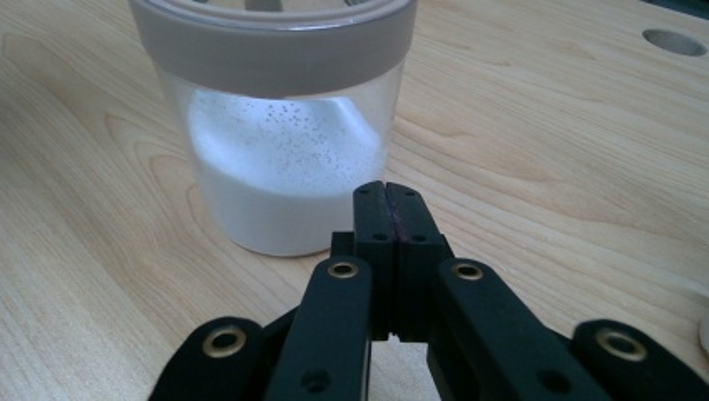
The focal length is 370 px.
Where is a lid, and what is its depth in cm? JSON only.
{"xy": [255, 47], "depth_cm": 7.8}
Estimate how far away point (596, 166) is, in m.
0.196
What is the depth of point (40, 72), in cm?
21.6
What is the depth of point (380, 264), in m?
0.079
